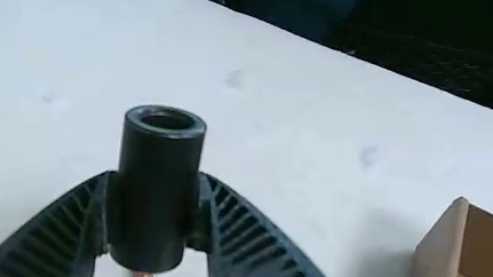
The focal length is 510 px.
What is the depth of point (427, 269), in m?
0.273
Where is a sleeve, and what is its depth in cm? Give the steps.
Pixel: (161, 184)
Edges: (141, 271), (170, 107)
Size in the image = √((170 - 141)² + (271 - 107)²) = 167 px
Actual size ≈ 4.1 cm
Depth = focal length × actual size / size in the image = 510 × 4.1 / 167 = 12.5 cm
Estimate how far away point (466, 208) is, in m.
0.265
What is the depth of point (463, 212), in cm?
26.3
